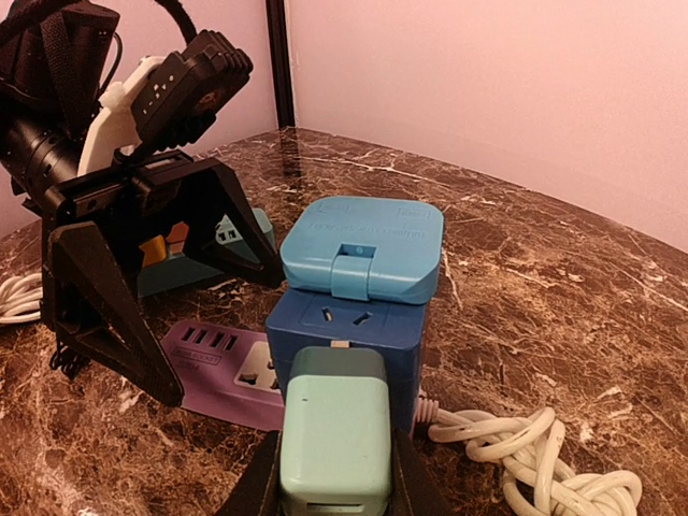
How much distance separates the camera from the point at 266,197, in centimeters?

46.2 centimeters

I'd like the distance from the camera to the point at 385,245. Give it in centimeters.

14.5 centimeters

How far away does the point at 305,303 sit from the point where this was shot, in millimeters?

144 millimeters

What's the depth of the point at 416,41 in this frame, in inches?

20.2 inches

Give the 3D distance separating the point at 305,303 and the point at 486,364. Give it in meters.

0.145 meters

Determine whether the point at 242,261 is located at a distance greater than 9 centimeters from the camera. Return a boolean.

True

